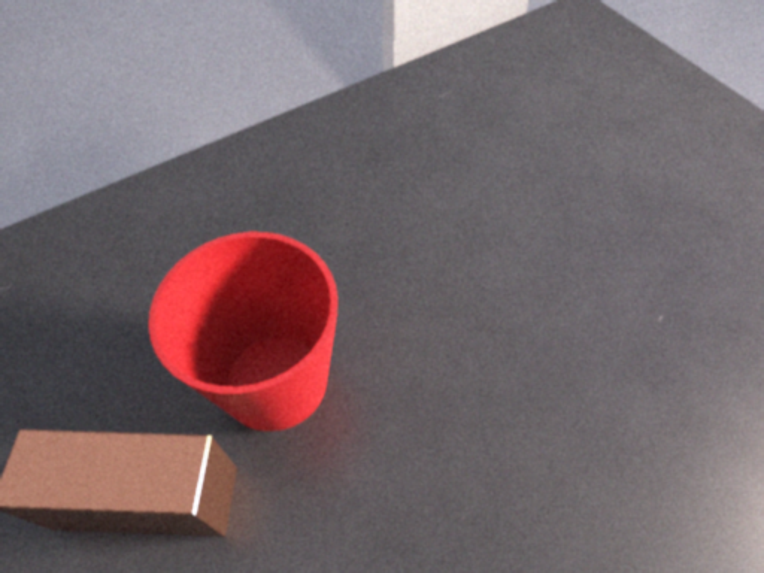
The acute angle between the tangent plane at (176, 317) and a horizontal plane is 81 degrees.
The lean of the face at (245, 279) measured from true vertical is 9 degrees.
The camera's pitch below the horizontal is 57 degrees.
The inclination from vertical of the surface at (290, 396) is 8 degrees.
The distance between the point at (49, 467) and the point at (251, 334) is 5 inches.
